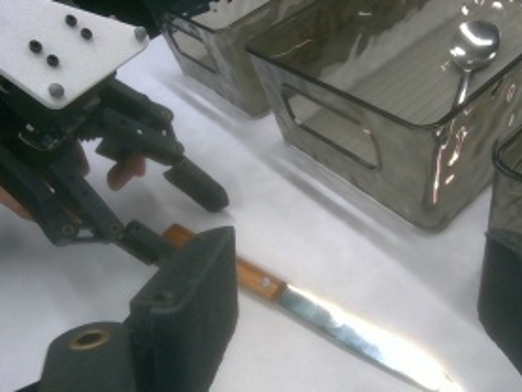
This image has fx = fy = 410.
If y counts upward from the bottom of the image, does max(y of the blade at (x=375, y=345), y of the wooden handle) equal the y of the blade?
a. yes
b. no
b
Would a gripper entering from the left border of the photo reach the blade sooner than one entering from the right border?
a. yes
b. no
b
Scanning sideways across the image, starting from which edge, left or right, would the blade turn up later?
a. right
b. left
b
